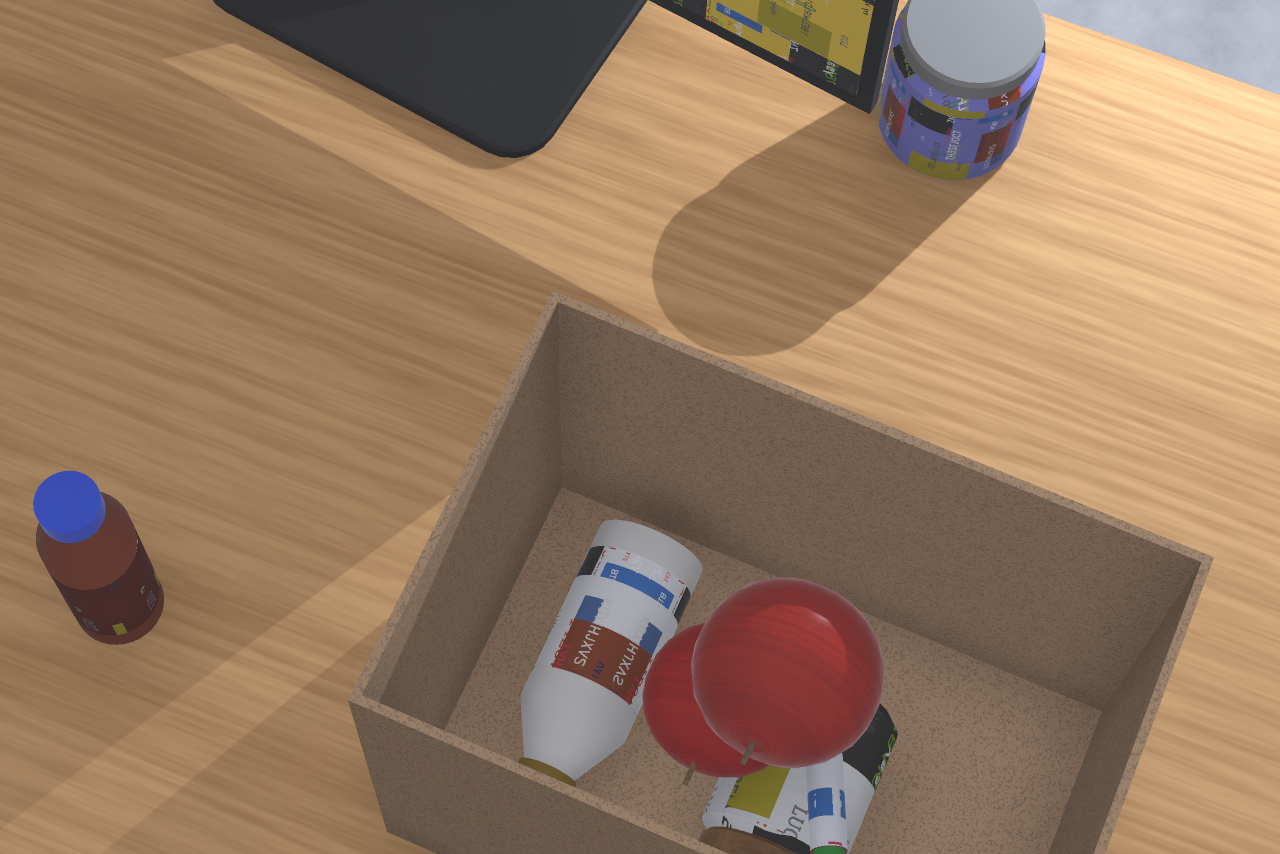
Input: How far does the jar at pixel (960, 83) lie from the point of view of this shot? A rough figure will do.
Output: 1.3 meters.
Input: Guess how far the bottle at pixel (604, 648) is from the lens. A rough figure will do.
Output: 1.2 meters.
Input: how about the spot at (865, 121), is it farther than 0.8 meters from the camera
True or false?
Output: True.
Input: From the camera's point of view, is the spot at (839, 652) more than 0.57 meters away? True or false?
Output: True.
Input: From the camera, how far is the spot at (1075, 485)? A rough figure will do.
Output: 1.3 meters.
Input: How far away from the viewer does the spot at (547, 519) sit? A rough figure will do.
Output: 1.3 meters.
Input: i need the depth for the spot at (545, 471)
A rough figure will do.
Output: 1.2 meters.
